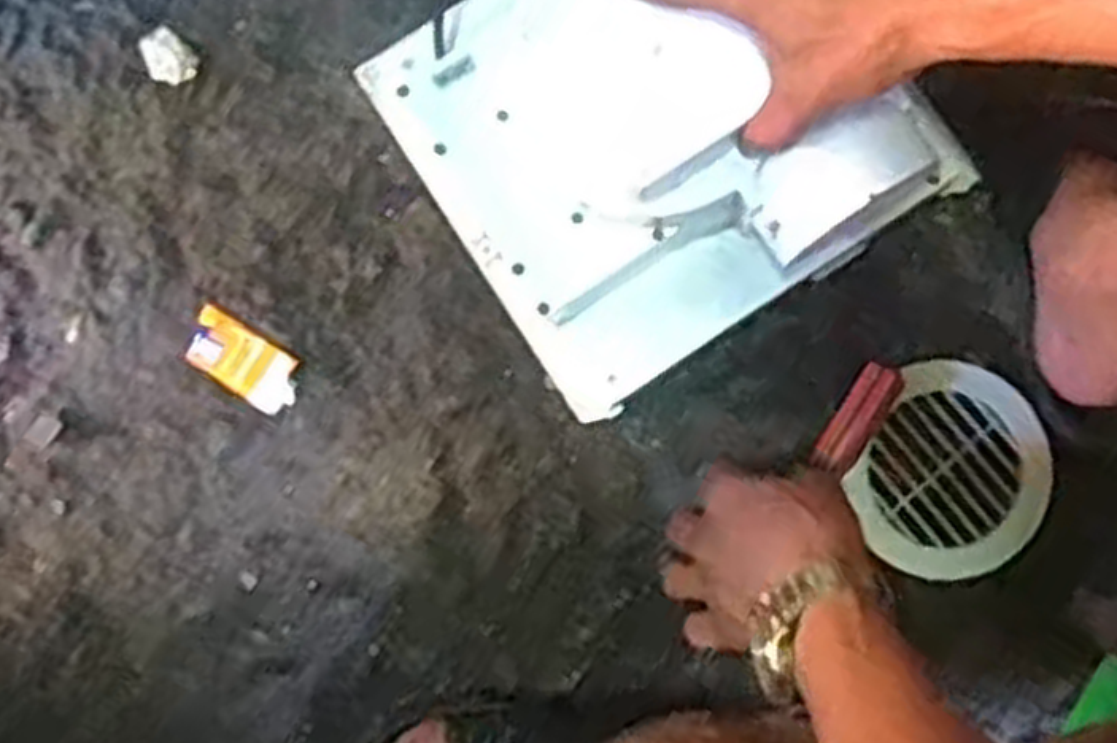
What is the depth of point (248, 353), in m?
0.75
